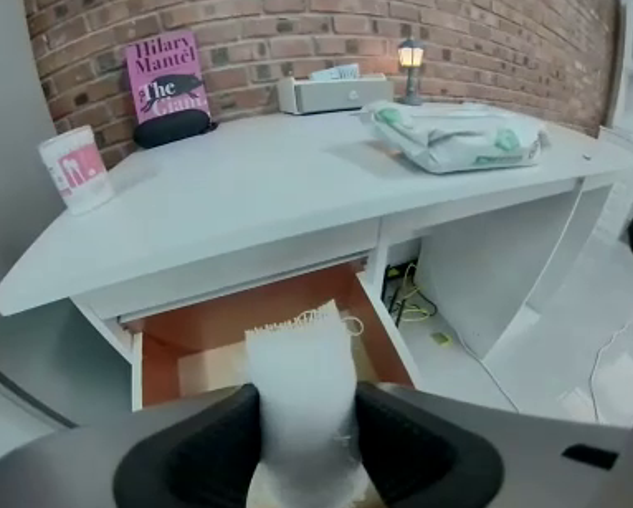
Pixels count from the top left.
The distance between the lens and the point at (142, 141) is 41.7 centimetres.
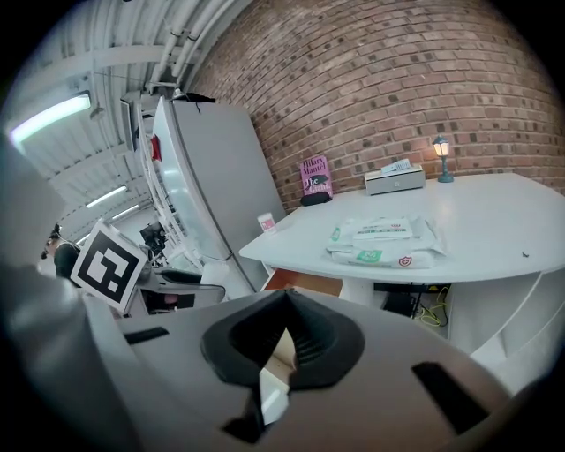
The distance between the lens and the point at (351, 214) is 41.3 centimetres.
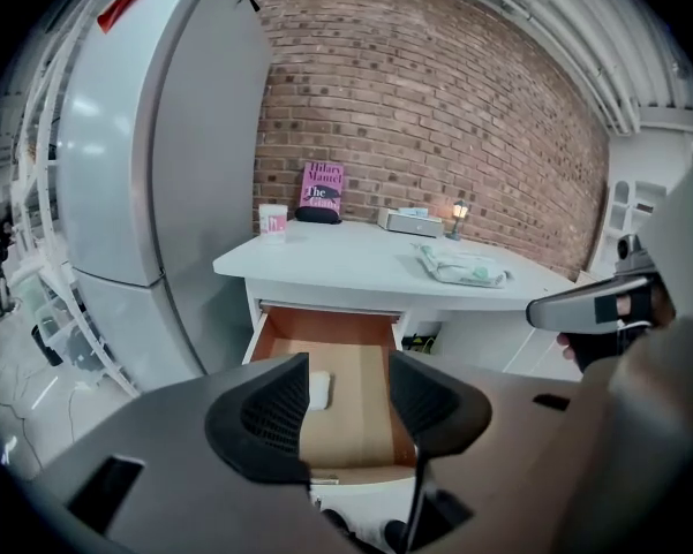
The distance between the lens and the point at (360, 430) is 28.2 centimetres.
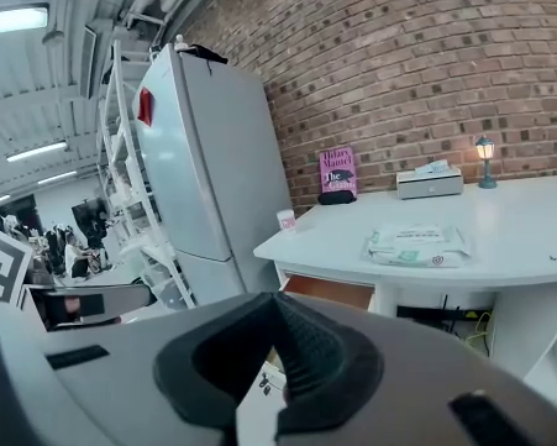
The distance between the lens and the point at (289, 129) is 95.7 centimetres.
